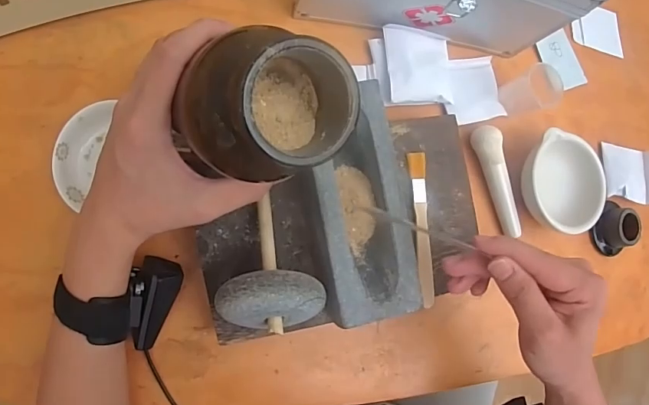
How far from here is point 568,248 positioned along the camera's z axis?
0.441 m

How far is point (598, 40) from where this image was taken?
492 millimetres

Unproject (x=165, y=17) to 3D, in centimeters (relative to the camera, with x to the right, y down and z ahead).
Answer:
(-14.4, -16.8, 38.7)

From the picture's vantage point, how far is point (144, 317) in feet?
1.059

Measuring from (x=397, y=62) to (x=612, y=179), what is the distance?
285 mm

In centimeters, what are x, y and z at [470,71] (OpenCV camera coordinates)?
(14.3, -13.0, 43.6)

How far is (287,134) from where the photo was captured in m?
0.218

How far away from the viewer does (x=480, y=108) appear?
1.411ft

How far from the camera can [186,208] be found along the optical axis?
0.266 m

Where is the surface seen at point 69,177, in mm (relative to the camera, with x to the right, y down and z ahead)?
(-208, -22, 344)

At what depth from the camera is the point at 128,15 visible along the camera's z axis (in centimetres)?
38.1

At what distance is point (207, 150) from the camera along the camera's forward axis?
9.35 inches

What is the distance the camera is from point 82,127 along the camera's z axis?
345 millimetres

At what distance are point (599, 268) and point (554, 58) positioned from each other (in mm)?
239

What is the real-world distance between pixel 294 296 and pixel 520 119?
316 millimetres
